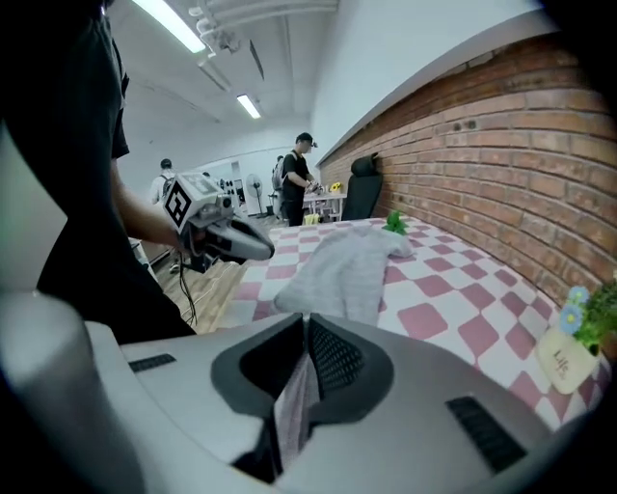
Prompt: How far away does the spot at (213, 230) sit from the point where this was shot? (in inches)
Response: Approx. 7.6 inches.

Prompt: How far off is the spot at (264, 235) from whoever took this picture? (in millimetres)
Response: Approx. 240 millimetres.

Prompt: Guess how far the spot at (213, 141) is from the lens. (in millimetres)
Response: Approx. 3583 millimetres.

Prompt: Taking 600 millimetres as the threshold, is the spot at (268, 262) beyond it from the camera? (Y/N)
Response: N.

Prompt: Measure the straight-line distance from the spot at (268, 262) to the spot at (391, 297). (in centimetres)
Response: Approx. 34.5 centimetres.

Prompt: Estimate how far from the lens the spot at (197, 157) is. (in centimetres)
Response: Approx. 367.7 centimetres.

